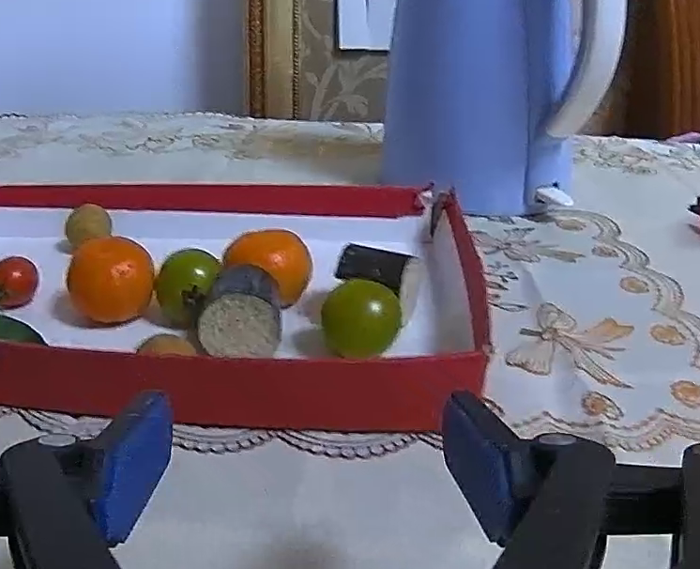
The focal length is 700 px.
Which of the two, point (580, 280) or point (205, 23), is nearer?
point (580, 280)

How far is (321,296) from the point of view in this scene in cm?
35.9

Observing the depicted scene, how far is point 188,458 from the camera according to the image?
0.241m

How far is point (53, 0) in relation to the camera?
96.8 centimetres

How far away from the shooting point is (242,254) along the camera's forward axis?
33.3 centimetres

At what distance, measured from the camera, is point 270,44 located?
0.950m

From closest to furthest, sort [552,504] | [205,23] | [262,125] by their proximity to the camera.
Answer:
1. [552,504]
2. [262,125]
3. [205,23]

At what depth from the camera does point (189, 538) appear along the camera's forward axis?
20.4 centimetres

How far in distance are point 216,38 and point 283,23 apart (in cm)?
14.8

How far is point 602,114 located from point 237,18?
61.9 cm

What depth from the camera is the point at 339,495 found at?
227 millimetres

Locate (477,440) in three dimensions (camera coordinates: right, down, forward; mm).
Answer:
(21, 25, 110)

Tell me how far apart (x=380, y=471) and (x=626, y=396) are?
0.116m

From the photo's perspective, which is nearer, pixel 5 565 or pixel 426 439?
pixel 5 565

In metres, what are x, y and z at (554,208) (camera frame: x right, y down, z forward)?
(0.148, -0.053, 0.491)

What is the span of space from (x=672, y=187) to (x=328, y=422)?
44.7cm

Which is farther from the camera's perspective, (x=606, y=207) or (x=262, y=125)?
(x=262, y=125)

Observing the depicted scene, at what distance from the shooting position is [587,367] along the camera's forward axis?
0.301 m

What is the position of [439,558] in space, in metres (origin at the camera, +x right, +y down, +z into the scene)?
(0.028, 0.083, 0.200)

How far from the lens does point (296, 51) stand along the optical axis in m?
0.971

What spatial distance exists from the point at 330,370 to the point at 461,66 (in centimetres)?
28.7

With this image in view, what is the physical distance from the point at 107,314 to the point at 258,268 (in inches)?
2.96

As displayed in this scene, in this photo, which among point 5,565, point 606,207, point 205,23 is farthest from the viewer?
point 205,23
